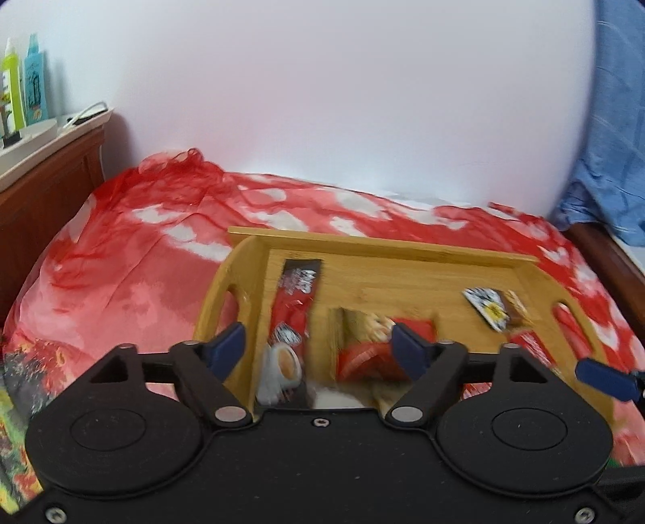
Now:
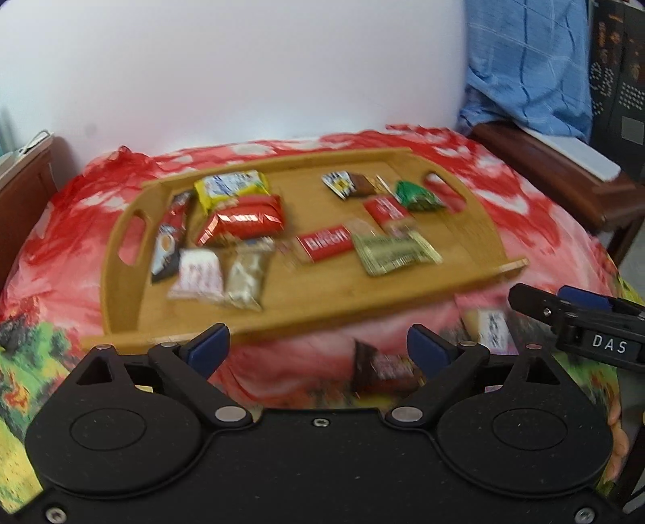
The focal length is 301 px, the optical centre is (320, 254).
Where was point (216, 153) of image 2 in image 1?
[315, 196]
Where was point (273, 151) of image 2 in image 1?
[386, 215]
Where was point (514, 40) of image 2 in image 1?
[627, 143]
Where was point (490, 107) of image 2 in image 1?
[591, 209]
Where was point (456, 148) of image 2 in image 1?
[557, 250]
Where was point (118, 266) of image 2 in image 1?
hidden
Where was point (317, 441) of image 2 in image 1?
on the gripper
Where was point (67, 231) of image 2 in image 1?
[110, 251]
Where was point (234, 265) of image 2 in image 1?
hidden
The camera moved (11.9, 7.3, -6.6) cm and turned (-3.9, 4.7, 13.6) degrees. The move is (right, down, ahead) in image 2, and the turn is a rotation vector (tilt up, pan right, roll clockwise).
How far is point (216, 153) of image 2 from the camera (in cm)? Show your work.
In image 1: (315, 196)
Lens distortion: too large to triangulate
Depth by eye ≈ 48.5 cm
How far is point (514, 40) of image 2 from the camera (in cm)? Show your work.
In image 1: (627, 143)
Lens distortion: too large to triangulate
Depth by eye ≈ 44.8 cm
